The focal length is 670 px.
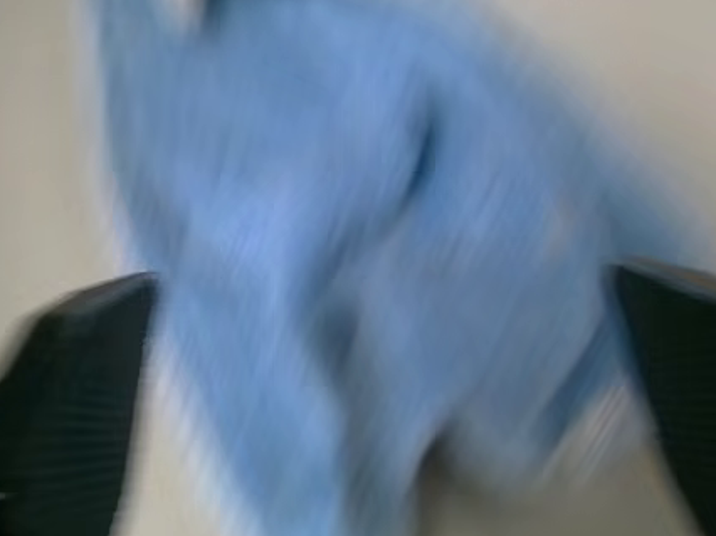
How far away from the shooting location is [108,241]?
7.16 inches

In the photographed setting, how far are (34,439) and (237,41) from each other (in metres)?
0.171

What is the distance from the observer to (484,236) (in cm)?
17.5

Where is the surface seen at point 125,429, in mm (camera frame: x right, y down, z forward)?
(-30, 21, 84)

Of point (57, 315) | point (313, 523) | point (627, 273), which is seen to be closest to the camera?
point (57, 315)

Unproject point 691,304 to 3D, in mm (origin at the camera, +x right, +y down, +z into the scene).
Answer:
(41, 4, 83)

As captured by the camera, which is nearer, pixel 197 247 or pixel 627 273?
pixel 627 273

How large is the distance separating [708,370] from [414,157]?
0.395ft

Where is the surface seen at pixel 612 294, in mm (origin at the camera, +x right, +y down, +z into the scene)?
(39, 4, 105)

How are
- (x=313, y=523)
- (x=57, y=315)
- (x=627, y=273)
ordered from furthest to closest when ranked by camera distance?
(x=313, y=523), (x=627, y=273), (x=57, y=315)

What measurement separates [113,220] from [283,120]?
58 mm

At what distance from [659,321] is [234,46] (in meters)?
0.160

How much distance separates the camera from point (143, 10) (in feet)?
0.688

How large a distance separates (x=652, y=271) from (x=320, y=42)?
143 mm

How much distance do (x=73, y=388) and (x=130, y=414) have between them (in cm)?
2.0

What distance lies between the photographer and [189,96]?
200mm

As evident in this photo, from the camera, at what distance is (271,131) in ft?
0.643

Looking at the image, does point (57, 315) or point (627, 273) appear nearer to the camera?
point (57, 315)

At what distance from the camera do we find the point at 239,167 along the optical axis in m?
0.191

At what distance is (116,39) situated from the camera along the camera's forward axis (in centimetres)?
20.6

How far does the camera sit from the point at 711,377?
79 millimetres

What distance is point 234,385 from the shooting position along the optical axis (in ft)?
0.533
